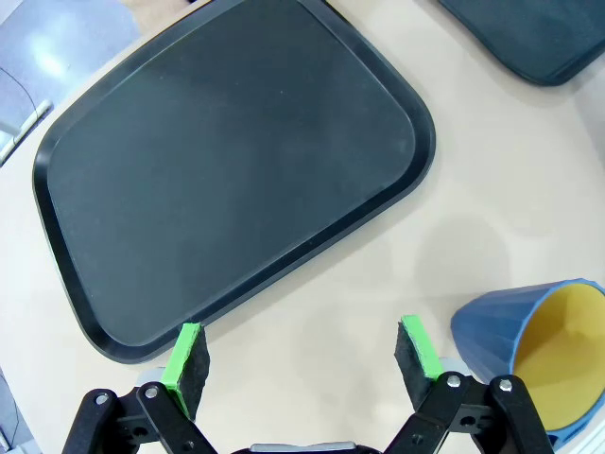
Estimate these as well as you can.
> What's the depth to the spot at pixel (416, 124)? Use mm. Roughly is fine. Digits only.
251
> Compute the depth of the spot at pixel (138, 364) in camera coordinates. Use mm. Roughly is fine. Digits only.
255
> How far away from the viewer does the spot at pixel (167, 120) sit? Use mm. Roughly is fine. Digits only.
278
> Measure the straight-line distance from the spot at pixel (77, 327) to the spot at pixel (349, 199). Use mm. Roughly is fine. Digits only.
273
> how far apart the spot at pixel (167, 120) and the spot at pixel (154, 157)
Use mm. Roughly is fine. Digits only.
36
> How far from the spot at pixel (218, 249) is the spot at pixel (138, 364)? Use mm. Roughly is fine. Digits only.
126
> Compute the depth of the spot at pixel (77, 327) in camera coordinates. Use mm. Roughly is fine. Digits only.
266
